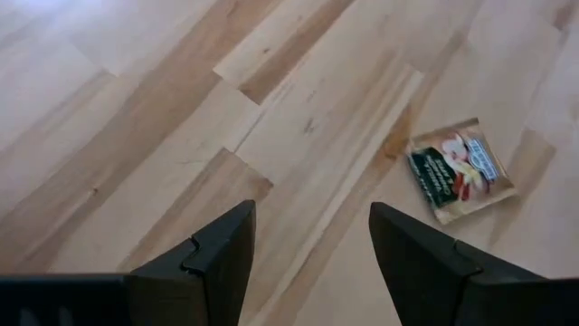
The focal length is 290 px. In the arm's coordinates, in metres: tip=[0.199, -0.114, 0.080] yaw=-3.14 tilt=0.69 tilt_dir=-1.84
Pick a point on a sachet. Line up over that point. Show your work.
Sachet: at (460, 169)
Spot straight below the gripper: (279, 235)
Error right in the picture ≈ 0.134 m
Error up in the picture ≈ 0.049 m
Picture right, in the arm's axes = (cos(yaw), sin(yaw)) = (cos(-3.14), sin(-3.14)) = (-1.000, -0.002)
Picture up, in the arm's axes = (-sin(yaw), cos(yaw)) = (0.002, -1.000)
Move = error right · picture right + error up · picture up = 0.134 · (-1.000, -0.002) + 0.049 · (0.002, -1.000) = (-0.134, -0.049) m
New position = tip + move = (0.199, -0.114) + (-0.134, -0.049) = (0.065, -0.163) m
Length of the move = √((-0.134)² + (-0.049)²) = 0.143 m
Lined up already (within 0.02 m)? 0.143 ≥ 0.02, so no
